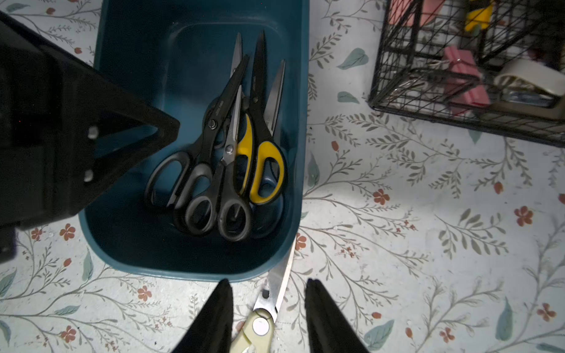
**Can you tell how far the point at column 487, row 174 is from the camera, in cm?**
21.2

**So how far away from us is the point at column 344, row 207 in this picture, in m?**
0.212

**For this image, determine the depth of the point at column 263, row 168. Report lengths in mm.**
197

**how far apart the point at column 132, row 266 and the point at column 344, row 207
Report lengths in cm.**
18.4

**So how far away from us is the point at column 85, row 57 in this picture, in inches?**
8.8

